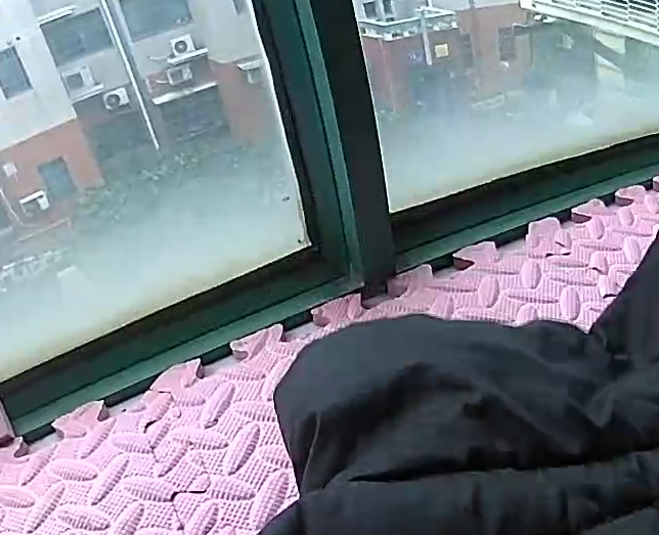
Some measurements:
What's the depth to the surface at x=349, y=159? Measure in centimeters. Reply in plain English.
Relative to the camera, the surface at x=349, y=159 sits at a depth of 42.0 cm.
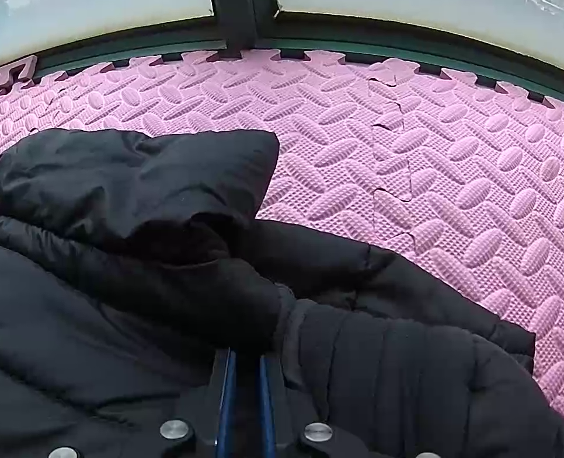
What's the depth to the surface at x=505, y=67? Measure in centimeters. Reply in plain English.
Relative to the camera, the surface at x=505, y=67 sits at a depth of 22.5 cm.
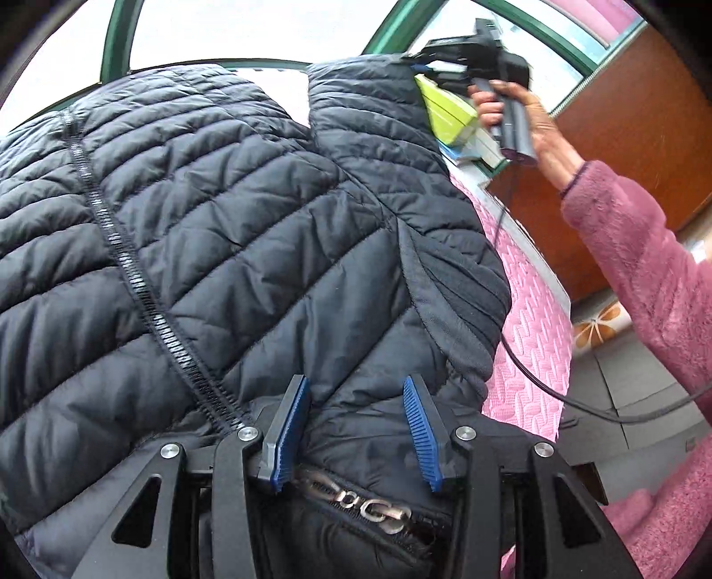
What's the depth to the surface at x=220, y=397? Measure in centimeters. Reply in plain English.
Relative to the camera, the surface at x=220, y=397 sits at a depth of 11.5 cm.
